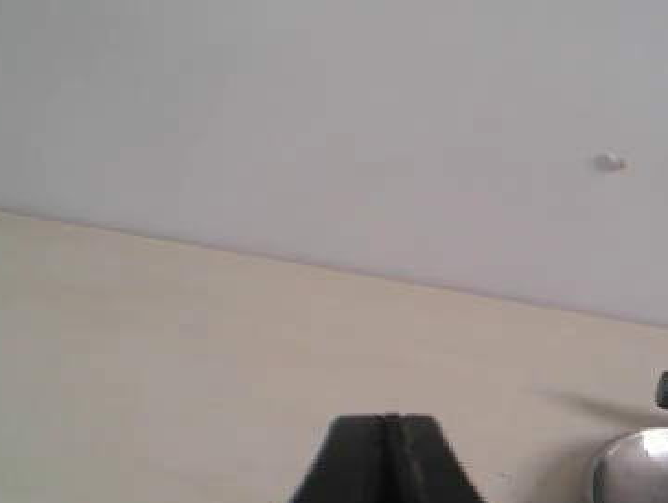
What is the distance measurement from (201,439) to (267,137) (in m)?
0.26

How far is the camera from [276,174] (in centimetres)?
68.5

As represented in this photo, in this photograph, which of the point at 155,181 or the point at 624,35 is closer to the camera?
the point at 624,35

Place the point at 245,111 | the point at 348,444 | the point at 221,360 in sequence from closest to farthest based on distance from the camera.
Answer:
the point at 348,444 < the point at 221,360 < the point at 245,111

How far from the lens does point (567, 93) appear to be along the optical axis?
0.63 metres

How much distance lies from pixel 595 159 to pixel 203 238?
305mm

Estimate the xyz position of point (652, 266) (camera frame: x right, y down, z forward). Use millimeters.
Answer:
(243, 11, 681)

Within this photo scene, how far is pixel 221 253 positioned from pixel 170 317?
11.2 centimetres

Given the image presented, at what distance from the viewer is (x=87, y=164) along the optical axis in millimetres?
700

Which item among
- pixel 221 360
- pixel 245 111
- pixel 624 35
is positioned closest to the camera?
pixel 221 360

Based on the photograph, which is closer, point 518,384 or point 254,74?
point 518,384

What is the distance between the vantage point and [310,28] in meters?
0.63

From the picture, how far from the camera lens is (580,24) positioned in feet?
1.99

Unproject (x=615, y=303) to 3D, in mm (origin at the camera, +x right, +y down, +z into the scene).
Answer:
(219, 40, 698)

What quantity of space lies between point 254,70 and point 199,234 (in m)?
0.14

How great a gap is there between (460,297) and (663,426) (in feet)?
0.61

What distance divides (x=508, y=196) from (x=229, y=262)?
0.715 feet

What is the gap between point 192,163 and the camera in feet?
2.26

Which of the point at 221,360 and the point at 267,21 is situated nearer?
the point at 221,360

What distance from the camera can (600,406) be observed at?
57.6 centimetres

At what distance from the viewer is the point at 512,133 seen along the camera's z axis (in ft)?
2.13

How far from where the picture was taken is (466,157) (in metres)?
0.66

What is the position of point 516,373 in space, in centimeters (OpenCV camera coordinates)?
(12.2, 8.1, 60.1)
